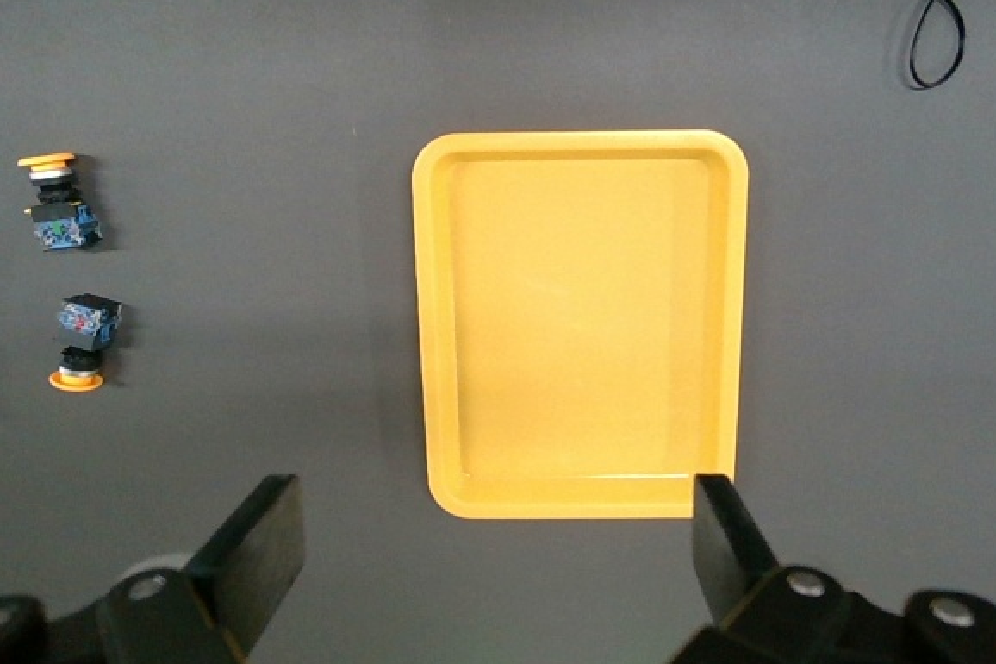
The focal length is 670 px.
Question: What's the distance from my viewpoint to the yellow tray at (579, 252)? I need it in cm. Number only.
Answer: 56.7

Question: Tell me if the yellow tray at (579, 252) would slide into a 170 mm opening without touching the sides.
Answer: No

